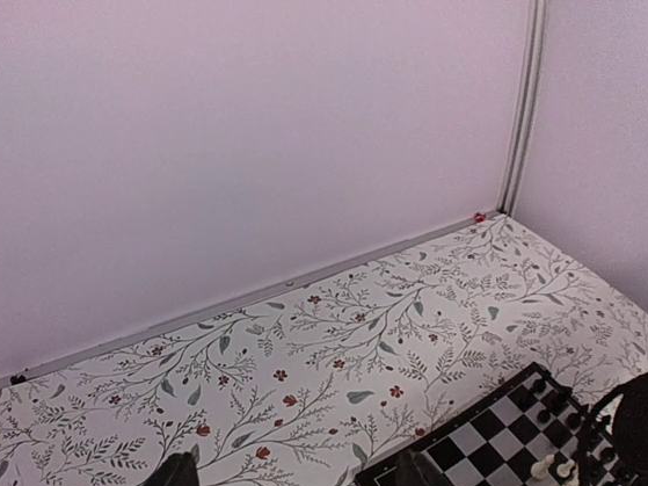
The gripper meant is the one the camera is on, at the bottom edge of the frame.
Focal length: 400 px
Input: In the direction the fingers point, how far is the white pawn near (539, 470) ahead of the jaws?
Output: roughly 14.1 cm
Input: teleop check: sideways distance from claw to the white pawn near (539, 470)?
Output: 25.1 cm right
